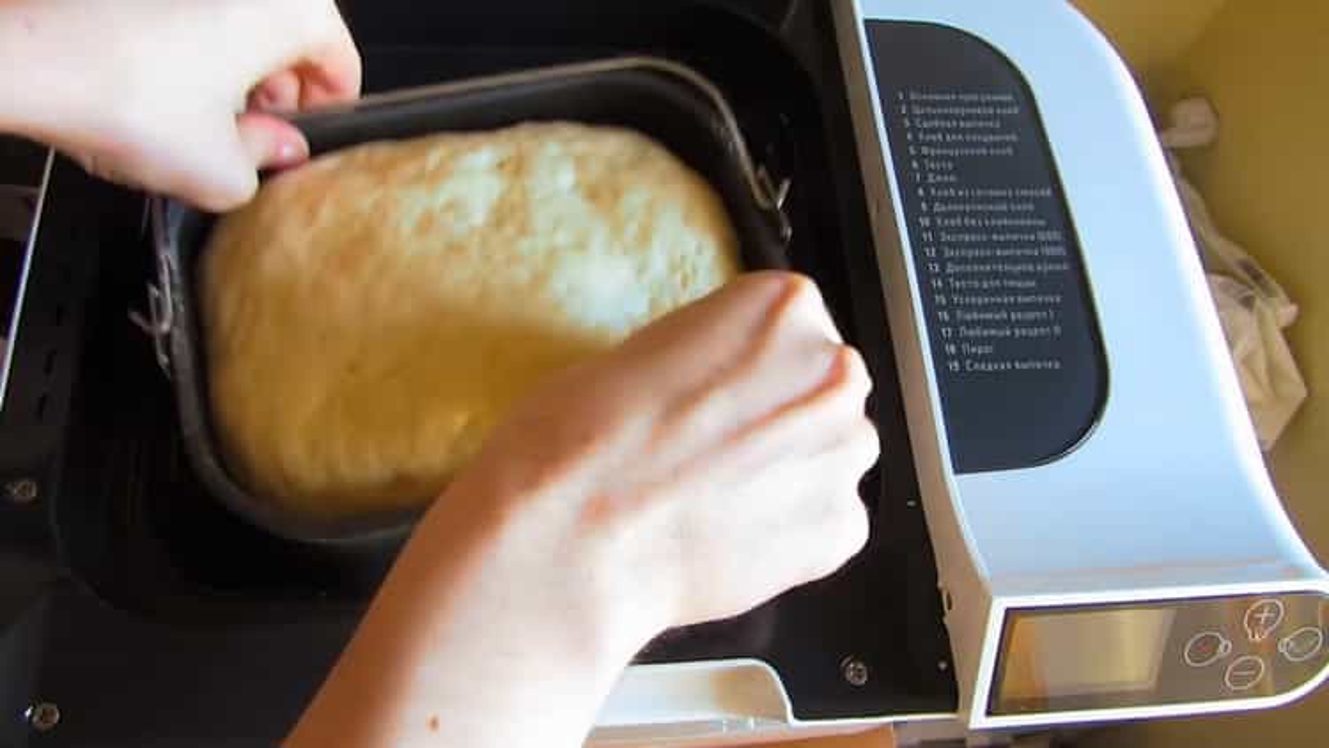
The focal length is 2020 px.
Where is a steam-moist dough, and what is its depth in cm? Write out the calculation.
Location: (436, 298)
Edges: (213, 405), (697, 176)
Apparent span = √((697 − 213)² + (405 − 176)²) = 535 px
Actual span ≈ 17.1 cm
Depth = focal length × actual span ÷ apparent span = 2020 × 17.1 ÷ 535 = 64.6 cm
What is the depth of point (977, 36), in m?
0.72
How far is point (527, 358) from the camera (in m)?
0.63
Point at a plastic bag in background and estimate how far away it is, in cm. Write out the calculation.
Location: (1241, 291)
Edges: (1177, 103), (1283, 426)
Apparent span = √((1283 − 1177)² + (426 − 103)²) = 340 px
Actual span ≈ 14.9 cm
Depth = focal length × actual span ÷ apparent span = 2020 × 14.9 ÷ 340 = 88.5 cm
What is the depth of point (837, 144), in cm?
71.1
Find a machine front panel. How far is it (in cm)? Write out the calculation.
Location: (987, 249)
Edges: (931, 25), (1044, 461)
Apparent span = √((1044 − 931)² + (461 − 25)²) = 450 px
Actual span ≈ 14.8 cm
Depth = focal length × actual span ÷ apparent span = 2020 × 14.8 ÷ 450 = 66.4 cm
